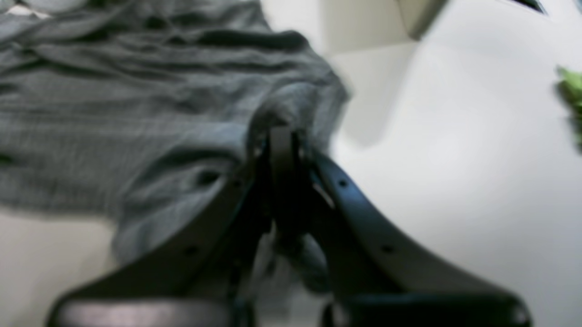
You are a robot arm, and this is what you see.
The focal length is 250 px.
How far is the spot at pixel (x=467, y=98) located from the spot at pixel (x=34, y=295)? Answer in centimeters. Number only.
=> 52.0
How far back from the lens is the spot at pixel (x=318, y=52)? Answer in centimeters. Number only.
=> 34.2
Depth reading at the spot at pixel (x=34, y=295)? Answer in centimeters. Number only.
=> 18.2
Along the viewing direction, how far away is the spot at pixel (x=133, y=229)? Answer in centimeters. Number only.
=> 19.6
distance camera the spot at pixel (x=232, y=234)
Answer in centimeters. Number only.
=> 6.7
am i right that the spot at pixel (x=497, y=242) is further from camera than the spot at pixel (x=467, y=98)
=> no
